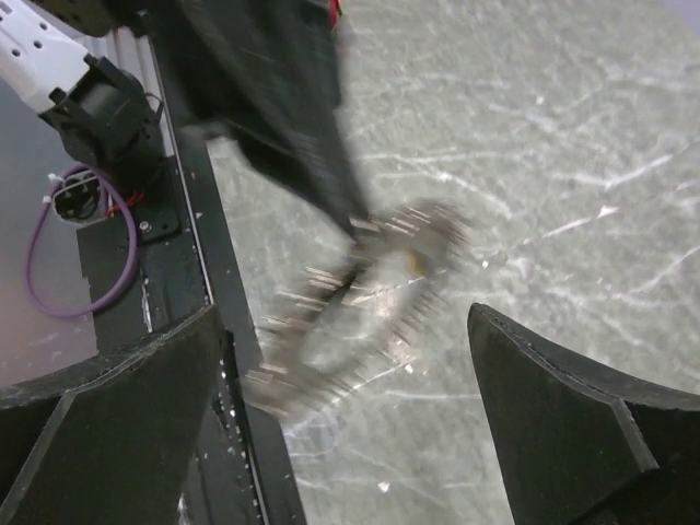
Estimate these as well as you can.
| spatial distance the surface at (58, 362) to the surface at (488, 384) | 46.2 cm |
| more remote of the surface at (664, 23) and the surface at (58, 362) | The surface at (664, 23) |
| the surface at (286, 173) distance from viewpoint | 18.3 cm |
